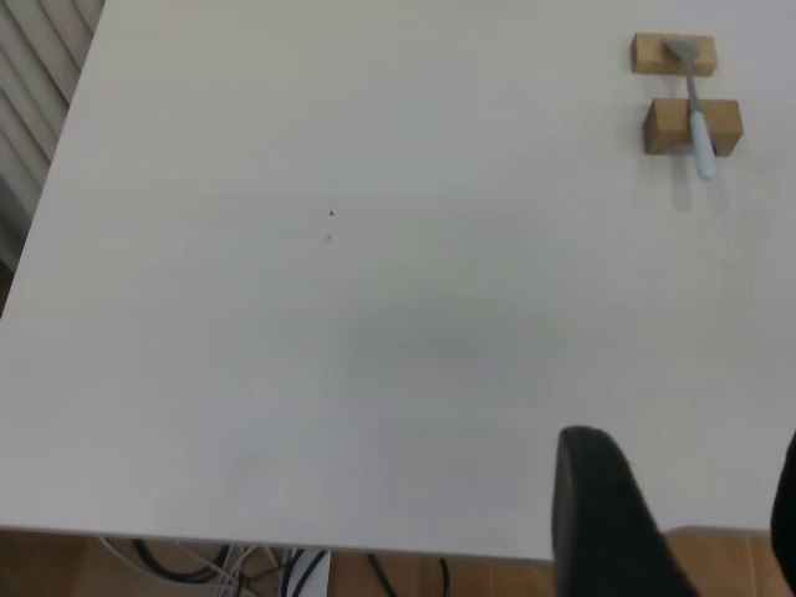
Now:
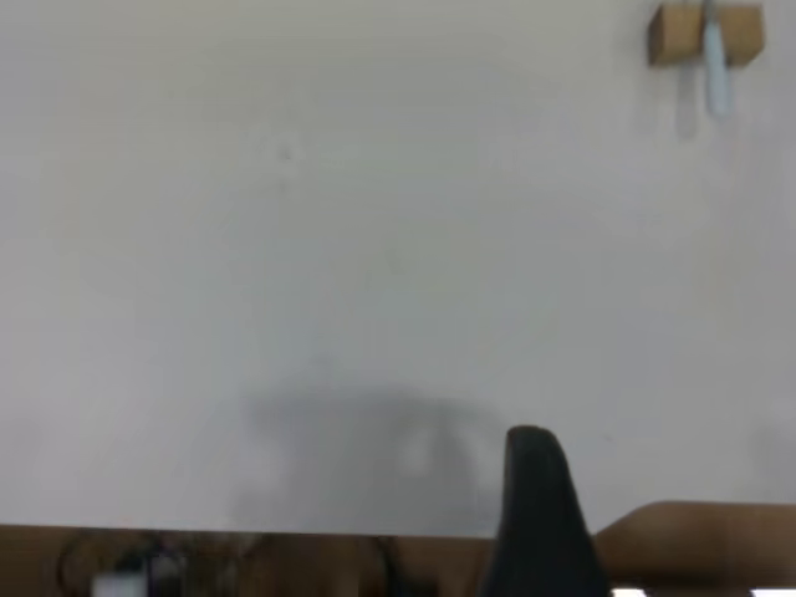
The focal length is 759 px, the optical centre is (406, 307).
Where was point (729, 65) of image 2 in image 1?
[715, 150]
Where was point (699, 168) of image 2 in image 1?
[696, 232]
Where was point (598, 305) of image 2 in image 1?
[611, 342]
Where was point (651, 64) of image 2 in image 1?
[646, 152]
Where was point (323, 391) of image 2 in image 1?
[352, 409]
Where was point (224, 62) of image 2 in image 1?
[282, 144]
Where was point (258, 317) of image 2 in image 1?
[295, 343]
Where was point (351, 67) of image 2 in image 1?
[389, 149]
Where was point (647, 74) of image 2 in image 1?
[642, 160]
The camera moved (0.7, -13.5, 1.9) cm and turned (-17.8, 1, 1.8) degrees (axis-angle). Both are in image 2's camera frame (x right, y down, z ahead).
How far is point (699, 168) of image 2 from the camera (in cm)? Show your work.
Match in image 1: (696, 232)
Lens distortion: small
With the camera's turn undone = (696, 232) rotated by (17.8, -1, -1.8) degrees = (699, -31)
Parallax in y = -31 − 168 = -199 px
Pixels from centre = -31 − 307 = -338 px
Depth = (focal length × move down − pixels from centre × move ahead) / parallax = (759 × (-13.5) − (-338) × 1.9) / (-199) = (-10246.5 − (-642.2)) / (-199) = -9604.3 / (-199) = 48.3 cm
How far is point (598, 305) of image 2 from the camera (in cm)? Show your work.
Match in image 1: (611, 342)
Lens distortion: small
With the camera's turn undone = (611, 342) rotated by (17.8, -1, -1.8) degrees = (601, 95)
Parallax in y = 95 − 305 = -210 px
Pixels from centre = 95 − 307 = -212 px
Depth = (focal length × move down − pixels from centre × move ahead) / parallax = (759 × (-13.5) − (-212) × 1.9) / (-210) = (-10246.5 − (-402.8)) / (-210) = -9843.7 / (-210) = 46.9 cm
